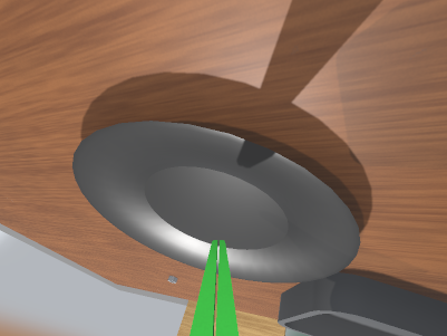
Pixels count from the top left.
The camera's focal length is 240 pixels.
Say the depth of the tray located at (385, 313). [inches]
Approx. 6.7 in.
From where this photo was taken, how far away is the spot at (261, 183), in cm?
Approx. 12.1 cm.
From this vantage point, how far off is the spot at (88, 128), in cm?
Approx. 14.0 cm.
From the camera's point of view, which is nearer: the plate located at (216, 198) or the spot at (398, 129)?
The spot at (398, 129).
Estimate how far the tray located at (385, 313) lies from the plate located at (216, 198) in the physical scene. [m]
Approx. 0.158 m.
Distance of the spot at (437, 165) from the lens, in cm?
Approx. 9.4 cm.
